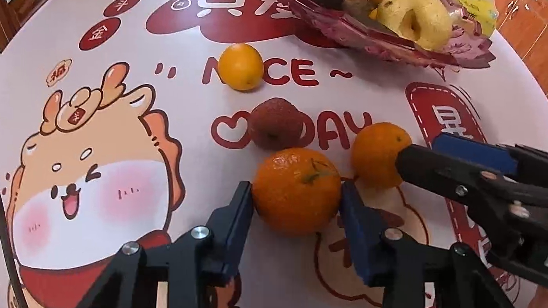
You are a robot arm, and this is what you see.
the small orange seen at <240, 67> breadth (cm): 3.5
